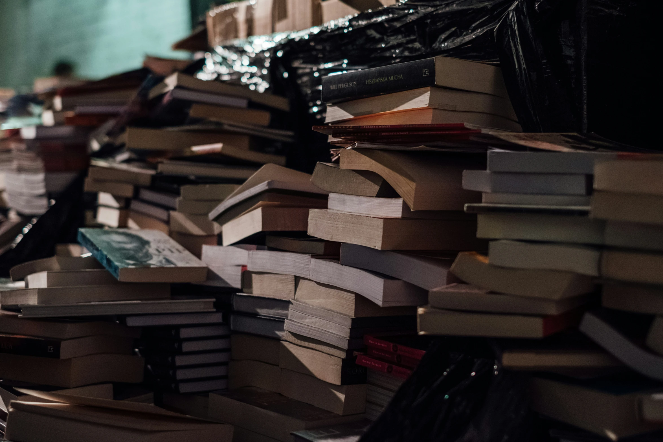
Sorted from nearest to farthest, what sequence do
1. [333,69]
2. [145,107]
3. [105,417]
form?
[105,417] < [333,69] < [145,107]

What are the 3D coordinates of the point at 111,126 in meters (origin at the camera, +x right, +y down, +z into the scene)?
(-0.82, -0.35, 2.45)

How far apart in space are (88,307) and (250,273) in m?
0.36

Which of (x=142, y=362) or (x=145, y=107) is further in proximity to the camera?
(x=145, y=107)

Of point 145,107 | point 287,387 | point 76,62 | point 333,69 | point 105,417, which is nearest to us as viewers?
point 105,417

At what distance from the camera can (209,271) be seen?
5.27 ft

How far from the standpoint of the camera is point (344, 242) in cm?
123

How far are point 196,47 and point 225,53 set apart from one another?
0.44 meters

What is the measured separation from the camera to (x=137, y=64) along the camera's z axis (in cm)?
452

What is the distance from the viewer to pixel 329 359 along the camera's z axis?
128 cm

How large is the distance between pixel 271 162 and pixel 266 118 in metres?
0.15

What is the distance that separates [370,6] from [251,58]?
0.51 m

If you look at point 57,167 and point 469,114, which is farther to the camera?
point 57,167

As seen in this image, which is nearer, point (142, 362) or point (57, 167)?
point (142, 362)

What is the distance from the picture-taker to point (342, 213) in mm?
1230

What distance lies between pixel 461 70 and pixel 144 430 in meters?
0.88

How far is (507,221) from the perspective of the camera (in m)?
0.92

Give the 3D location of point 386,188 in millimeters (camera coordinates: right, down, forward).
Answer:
(98, -58, 1165)

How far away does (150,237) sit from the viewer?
177 centimetres

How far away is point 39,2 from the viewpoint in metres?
5.50

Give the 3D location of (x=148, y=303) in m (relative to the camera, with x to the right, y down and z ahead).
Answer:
(-0.40, 0.18, 1.45)

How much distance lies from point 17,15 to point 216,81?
15.3 feet

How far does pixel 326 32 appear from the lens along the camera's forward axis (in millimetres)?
1814
